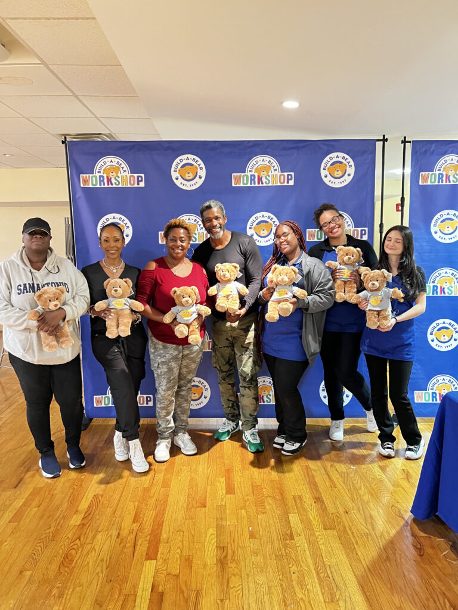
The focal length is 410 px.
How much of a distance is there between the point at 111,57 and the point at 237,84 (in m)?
1.10

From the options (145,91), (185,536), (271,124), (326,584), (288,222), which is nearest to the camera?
(326,584)

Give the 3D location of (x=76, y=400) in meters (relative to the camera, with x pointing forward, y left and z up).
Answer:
(2.70, 1.01, -0.63)

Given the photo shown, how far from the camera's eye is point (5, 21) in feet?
9.34

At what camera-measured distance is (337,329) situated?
9.39 ft

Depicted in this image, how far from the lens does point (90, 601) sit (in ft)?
5.72

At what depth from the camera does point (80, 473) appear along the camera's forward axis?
277 centimetres

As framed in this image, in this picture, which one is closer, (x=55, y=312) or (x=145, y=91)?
(x=55, y=312)

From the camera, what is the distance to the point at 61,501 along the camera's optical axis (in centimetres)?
245

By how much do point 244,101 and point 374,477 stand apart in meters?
3.62

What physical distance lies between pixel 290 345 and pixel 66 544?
1.67m

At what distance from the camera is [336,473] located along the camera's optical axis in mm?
2689

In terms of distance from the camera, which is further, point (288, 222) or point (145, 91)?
point (145, 91)

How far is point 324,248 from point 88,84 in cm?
284

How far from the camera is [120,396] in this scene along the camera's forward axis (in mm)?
2707

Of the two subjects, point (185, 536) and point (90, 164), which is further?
point (90, 164)

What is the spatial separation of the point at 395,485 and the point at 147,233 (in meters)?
2.45

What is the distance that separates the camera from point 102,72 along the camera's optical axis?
366cm

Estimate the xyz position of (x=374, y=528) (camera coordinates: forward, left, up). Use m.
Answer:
(2.16, -0.77, -1.18)

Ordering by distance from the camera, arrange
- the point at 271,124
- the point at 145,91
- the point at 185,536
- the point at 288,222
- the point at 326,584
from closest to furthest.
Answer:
the point at 326,584 < the point at 185,536 < the point at 288,222 < the point at 145,91 < the point at 271,124

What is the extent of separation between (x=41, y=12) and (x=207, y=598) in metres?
3.53

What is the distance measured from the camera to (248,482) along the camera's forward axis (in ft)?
8.56

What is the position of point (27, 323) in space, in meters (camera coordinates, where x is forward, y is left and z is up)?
(2.42, 1.19, -0.11)
